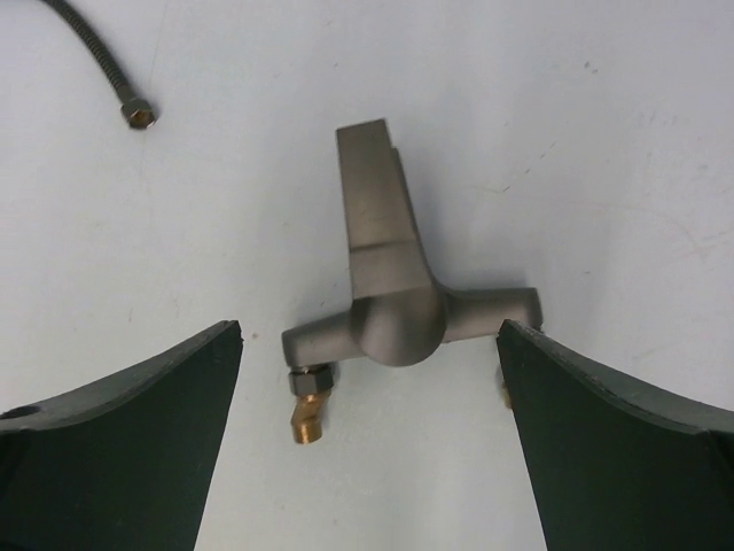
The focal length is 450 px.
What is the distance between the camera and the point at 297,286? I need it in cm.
It's 33.4 centimeters away.
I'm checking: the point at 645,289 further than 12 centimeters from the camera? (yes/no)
Yes
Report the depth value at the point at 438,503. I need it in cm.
Roughly 30.6 centimeters from the viewpoint.
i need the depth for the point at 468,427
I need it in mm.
I'd estimate 308 millimeters.
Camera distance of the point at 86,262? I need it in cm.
36.0 centimeters, roughly.
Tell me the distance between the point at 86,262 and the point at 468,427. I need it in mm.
~324 millimeters
